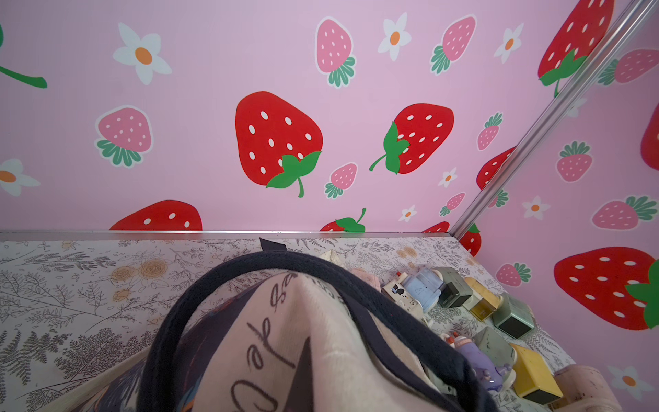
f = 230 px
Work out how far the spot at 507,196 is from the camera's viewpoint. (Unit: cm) That's 70.6cm.
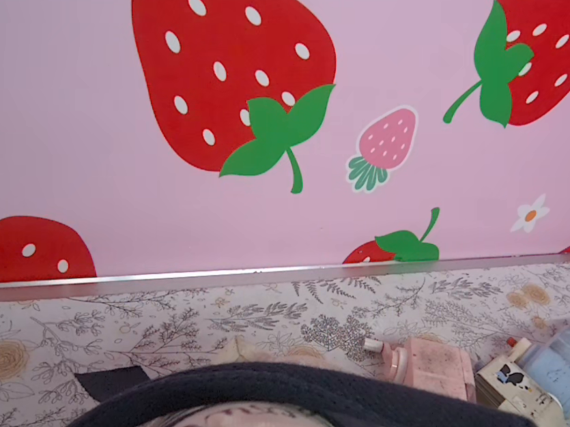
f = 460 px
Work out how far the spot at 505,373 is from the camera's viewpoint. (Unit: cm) That's 39.9cm.
